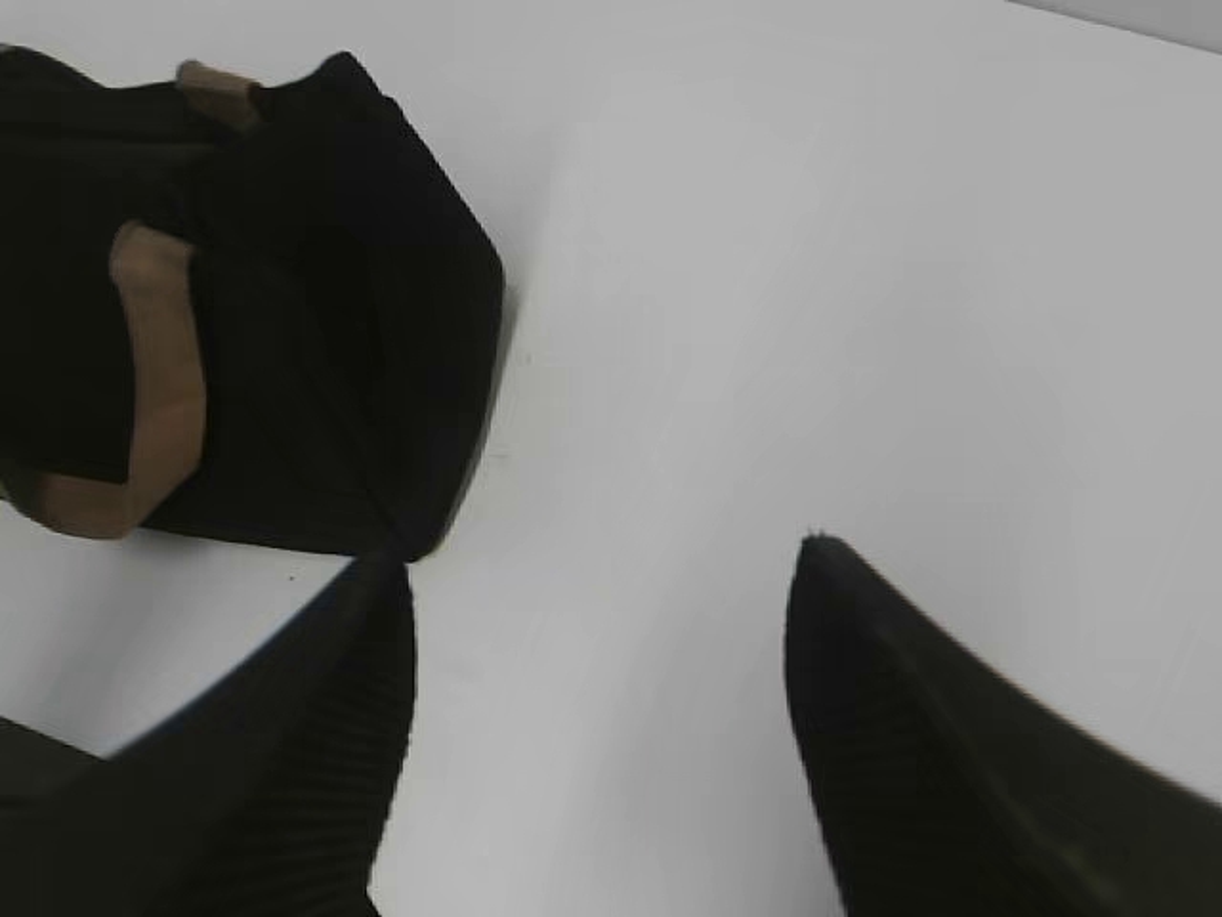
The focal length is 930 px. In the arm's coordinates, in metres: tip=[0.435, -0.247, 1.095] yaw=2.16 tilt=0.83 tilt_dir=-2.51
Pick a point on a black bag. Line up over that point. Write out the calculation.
Black bag: pixel (252, 285)
Where the gripper would land: (631, 767)
Gap right in the picture ≈ -0.121 m
Gap up in the picture ≈ 0.145 m
Picture right, in the arm's axes = (cos(yaw), sin(yaw)) = (cos(2.16), sin(2.16)) = (-0.556, 0.831)
Picture up, in the arm's axes = (-sin(yaw), cos(yaw)) = (-0.831, -0.556)
Move = gap right × picture right + gap up × picture up = -0.121 × (-0.556, 0.831) + 0.145 × (-0.831, -0.556) = (-0.053, -0.181) m
Target = tip + move = (0.435, -0.247) + (-0.053, -0.181) = (0.382, -0.428) m
Length of the move = √((-0.053)² + (-0.181)²) = 0.189 m
Lined up to begin with (within 0.02 m)? 0.189 ≥ 0.02, so no
